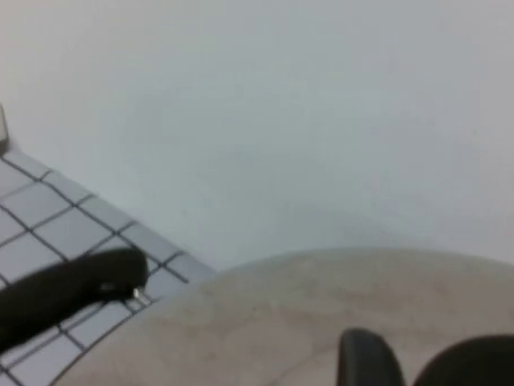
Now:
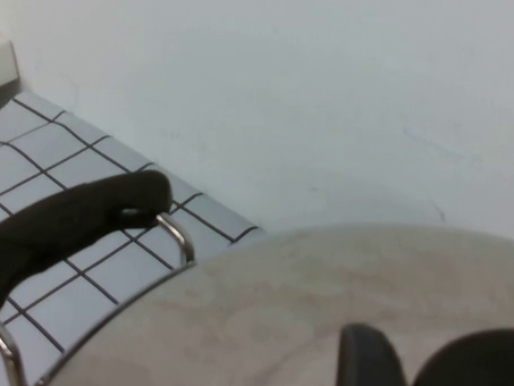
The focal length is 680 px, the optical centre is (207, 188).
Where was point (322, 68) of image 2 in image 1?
[293, 140]
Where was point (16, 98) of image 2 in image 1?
[4, 157]
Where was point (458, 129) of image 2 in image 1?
[418, 200]
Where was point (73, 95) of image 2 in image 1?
[59, 156]
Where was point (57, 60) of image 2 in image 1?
[45, 123]
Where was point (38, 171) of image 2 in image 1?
[23, 230]
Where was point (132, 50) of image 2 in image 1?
[116, 116]
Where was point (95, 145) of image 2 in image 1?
[81, 205]
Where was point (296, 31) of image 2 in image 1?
[269, 105]
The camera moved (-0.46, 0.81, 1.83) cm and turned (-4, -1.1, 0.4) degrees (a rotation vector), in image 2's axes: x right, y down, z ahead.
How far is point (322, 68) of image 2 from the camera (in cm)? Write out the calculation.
Match in image 1: (293, 140)
Lens distortion: small
Corrected for the turn = (293, 140) rotated by (4, 1.1, -0.4) degrees = (306, 91)
Parallax in y = 91 - 68 = 23 px
Pixels from centre = 91 - 188 = -97 px
Depth = (focal length · move down - pixels from centre · move ahead) / parallax = (680 · 0.81 - (-97) · 1.83) / 23 = (550.8 - (-177.51)) / 23 = 728.31 / 23 = 31.7 cm
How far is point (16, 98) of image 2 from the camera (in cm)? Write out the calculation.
Match in image 1: (4, 157)
Lens distortion: small
Corrected for the turn = (4, 157) rotated by (4, 1.1, -0.4) degrees = (17, 111)
Parallax in y = 111 - 98 = 13 px
Pixels from centre = 111 - 188 = -77 px
Depth = (focal length · move down - pixels from centre · move ahead) / parallax = (680 · 0.81 - (-77) · 1.83) / 13 = (550.8 - (-140.91)) / 13 = 691.71 / 13 = 53.2 cm
